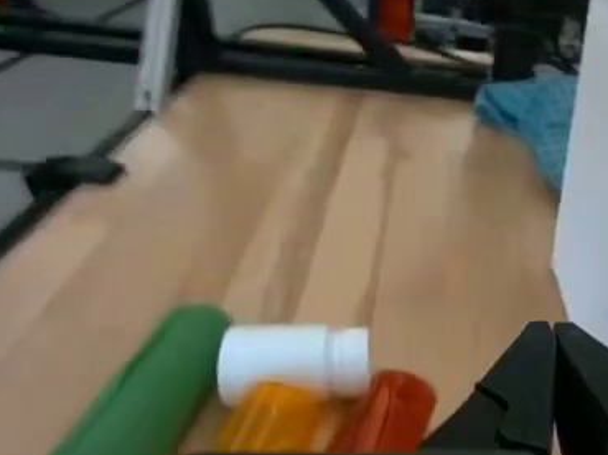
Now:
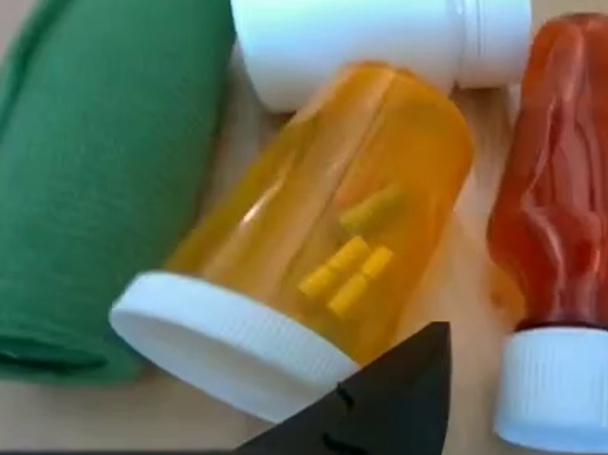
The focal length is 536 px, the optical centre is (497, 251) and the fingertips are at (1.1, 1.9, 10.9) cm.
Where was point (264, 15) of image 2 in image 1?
[231, 361]
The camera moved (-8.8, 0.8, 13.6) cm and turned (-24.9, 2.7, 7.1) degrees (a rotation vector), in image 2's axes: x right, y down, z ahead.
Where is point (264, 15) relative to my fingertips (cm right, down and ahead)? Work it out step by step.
Match in image 1: (231, 361)
Lens distortion: small
With the camera's turn undone = (231, 361) rotated by (24.9, -2.7, -7.1) degrees = (202, 159)
Parallax in y = 159 − 15 = 144 px
Pixels from centre = 159 − 251 = -92 px
Depth = (focal length × move down − pixels from centre × move ahead) ÷ parallax = (536 × 0.8 − (-92) × 13.6) ÷ 144 = (428.8 − (-1251.2)) ÷ 144 = 1680 ÷ 144 = 11.7 cm
Right of the camera = (x − centre x) × depth ÷ focal length = (264 − 497) × 11.7 ÷ 536 = -5.1 cm
Down from the camera = (y − centre y) × depth ÷ focal length = (15 − 251) × 11.7 ÷ 536 = -5.2 cm
Offset = (right, down, depth) − fingertips = (-5.1, -5.2, 11.7) − (1.1, 1.9, 10.9) = (-6.2, -7.1, 0.8) cm
Between the fingers? no
